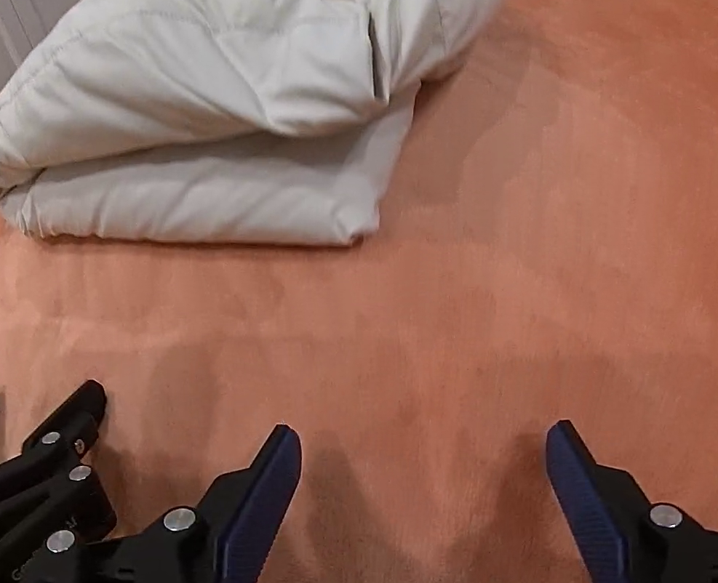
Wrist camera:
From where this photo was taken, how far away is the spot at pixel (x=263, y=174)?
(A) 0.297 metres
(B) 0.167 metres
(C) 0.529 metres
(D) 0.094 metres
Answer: (B) 0.167 metres
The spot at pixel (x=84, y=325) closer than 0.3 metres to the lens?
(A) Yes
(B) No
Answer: (A) Yes
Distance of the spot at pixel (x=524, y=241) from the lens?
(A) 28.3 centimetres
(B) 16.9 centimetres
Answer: (B) 16.9 centimetres
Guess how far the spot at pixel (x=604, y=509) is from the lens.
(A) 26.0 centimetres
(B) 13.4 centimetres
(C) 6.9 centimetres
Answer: (C) 6.9 centimetres
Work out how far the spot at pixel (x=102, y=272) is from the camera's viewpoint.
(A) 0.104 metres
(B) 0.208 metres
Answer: (B) 0.208 metres
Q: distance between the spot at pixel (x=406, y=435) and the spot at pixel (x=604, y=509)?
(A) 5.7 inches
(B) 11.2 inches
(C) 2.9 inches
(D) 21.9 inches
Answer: (C) 2.9 inches
